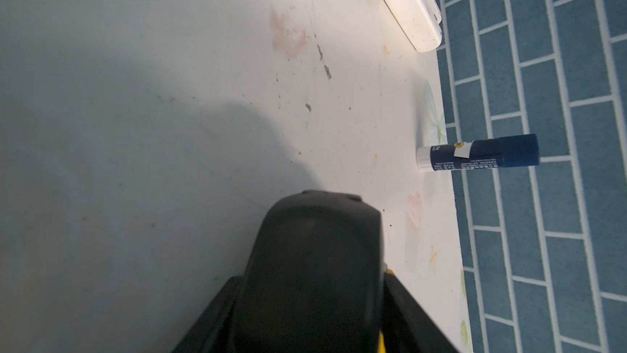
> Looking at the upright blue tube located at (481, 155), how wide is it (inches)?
Roughly 1.0 in.
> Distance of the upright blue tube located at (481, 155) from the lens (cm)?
About 22.3 cm.
